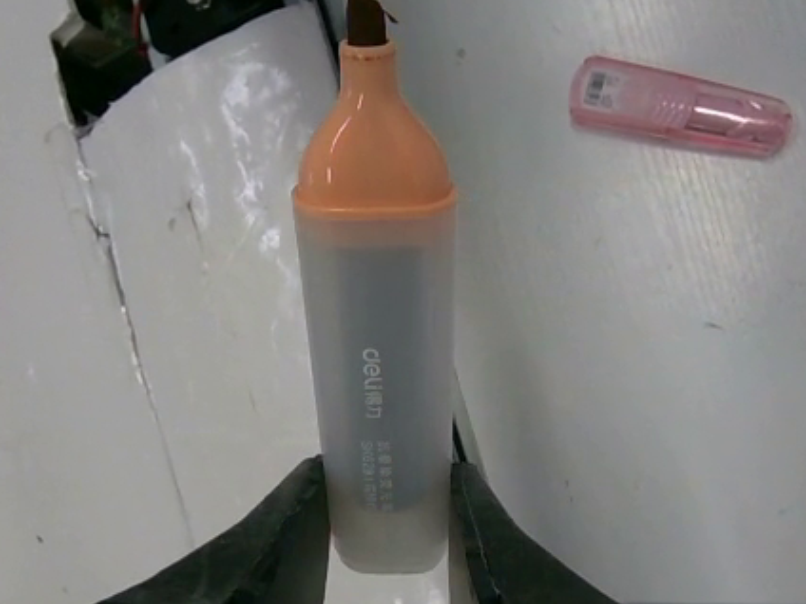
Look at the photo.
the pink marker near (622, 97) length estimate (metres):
0.086
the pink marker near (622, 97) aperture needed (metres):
0.025
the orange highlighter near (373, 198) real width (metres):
0.023
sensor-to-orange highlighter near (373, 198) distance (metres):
0.101
